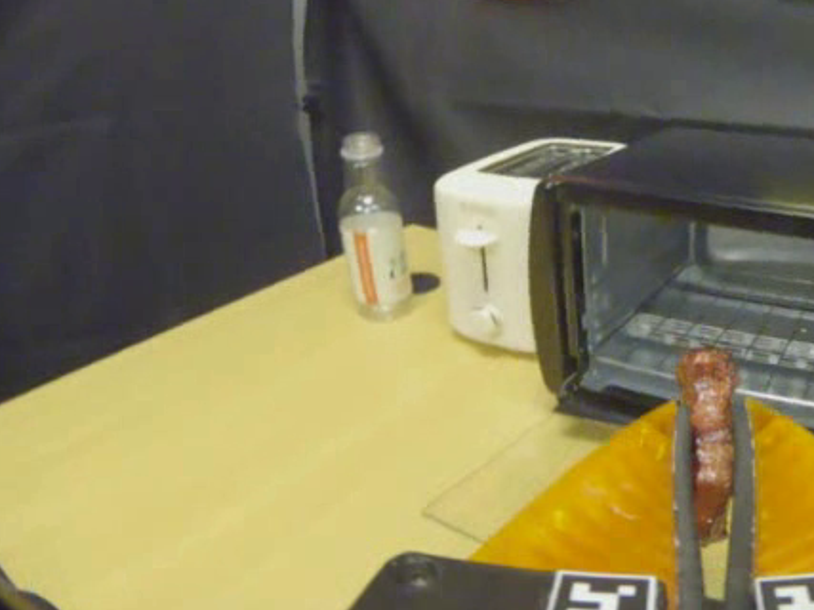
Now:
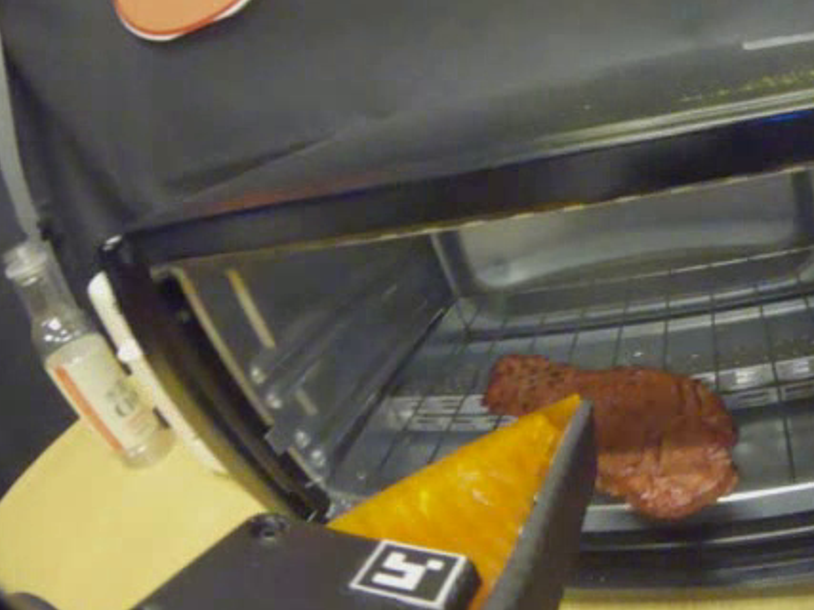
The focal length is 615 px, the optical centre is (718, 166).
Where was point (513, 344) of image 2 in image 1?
[726, 305]
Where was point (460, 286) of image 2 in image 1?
[697, 254]
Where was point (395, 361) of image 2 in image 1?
[649, 292]
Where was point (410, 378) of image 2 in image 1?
[656, 305]
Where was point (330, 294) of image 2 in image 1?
[637, 242]
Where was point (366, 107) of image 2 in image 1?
[650, 104]
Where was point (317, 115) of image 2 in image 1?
[607, 98]
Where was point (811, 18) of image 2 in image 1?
out of view
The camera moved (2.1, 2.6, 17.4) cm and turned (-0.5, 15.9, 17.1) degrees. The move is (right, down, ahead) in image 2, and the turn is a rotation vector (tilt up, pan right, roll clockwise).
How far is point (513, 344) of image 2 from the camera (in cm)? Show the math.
Match in image 1: (726, 305)
Lens distortion: too large to triangulate
Estimated depth ≈ 30.7 cm
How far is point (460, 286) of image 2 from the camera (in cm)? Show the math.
Match in image 1: (697, 254)
Lens distortion: too large to triangulate
Estimated depth ≈ 35.5 cm
